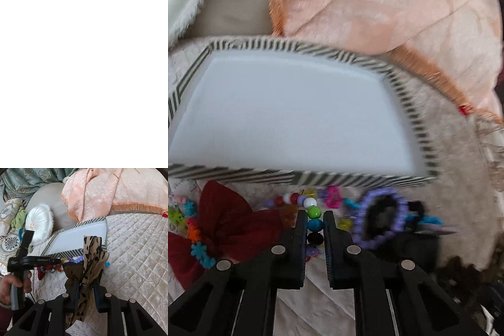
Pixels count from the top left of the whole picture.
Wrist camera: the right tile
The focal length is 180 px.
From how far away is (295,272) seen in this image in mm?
65

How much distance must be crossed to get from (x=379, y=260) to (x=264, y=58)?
0.309 m

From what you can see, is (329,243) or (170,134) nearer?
(329,243)

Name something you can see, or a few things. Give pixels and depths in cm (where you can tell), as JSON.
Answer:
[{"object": "colourful bead bracelet", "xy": [314, 213]}, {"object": "dark red bow", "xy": [229, 225], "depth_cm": 10.8}, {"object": "striped tray", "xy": [287, 177], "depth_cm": 14.4}, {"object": "purple bead bracelet", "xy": [377, 239]}]

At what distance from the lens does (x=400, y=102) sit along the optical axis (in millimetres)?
279

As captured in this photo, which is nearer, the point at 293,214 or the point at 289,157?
the point at 293,214

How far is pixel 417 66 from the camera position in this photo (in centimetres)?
37.9

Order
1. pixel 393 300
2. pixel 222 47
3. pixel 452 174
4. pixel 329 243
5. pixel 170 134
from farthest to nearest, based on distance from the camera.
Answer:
pixel 452 174, pixel 222 47, pixel 170 134, pixel 329 243, pixel 393 300

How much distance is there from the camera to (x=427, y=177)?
192 mm

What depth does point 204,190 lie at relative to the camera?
10.4 centimetres

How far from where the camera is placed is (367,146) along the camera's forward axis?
224mm

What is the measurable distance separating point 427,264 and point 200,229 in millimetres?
198

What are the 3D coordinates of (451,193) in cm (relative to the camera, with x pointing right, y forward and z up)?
(20.3, 26.0, -4.0)

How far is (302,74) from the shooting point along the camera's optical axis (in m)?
0.245

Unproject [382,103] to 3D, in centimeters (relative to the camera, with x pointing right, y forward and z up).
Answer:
(8.2, 28.4, 11.1)

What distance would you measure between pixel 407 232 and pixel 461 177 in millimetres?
239

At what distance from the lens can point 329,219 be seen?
0.109 m

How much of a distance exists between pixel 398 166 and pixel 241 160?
0.193 meters
